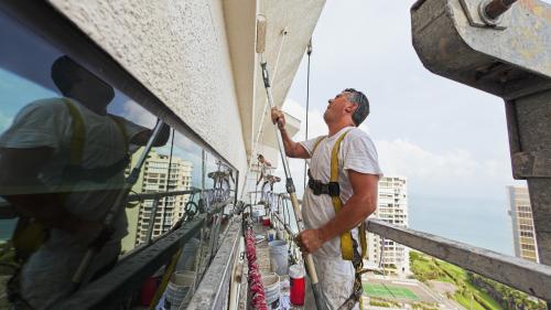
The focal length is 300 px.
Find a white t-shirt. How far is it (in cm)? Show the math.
Pixel: (321, 171)
Opposite edges: (315, 254), (354, 127)
Size in pixels = √((354 − 315)² + (254 − 127)²) = 133 px
Physical size ≈ 62.0 cm
Depth = focal length × physical size / size in pixels = 300 × 62.0 / 133 = 139.8 cm
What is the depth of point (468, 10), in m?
0.931
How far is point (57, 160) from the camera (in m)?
0.574
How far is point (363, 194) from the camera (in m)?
1.255
